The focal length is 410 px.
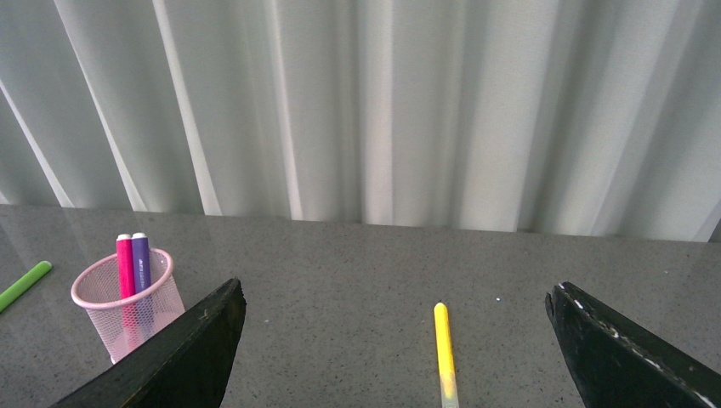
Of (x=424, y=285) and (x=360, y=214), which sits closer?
(x=424, y=285)

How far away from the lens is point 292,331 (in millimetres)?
445

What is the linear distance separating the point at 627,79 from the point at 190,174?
2.190 ft

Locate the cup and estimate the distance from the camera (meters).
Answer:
[128, 310], 0.349 meters

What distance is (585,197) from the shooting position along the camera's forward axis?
22.93 inches

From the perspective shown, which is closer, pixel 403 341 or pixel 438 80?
pixel 403 341

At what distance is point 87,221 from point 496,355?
681 mm

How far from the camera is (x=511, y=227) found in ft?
2.056

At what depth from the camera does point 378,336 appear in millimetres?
435

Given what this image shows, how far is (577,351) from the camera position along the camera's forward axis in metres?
0.087

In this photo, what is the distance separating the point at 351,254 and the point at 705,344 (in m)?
0.426

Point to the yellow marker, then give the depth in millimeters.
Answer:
[445, 352], 401 millimeters

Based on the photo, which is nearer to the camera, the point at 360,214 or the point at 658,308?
the point at 658,308

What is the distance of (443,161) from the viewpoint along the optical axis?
601mm

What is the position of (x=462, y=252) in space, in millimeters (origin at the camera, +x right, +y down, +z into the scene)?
(144, 69, 581)

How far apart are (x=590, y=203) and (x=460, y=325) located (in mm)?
298

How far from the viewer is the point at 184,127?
593mm

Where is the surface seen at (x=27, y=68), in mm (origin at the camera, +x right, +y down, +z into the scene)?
(-512, -208, 587)

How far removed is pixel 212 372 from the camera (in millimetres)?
83
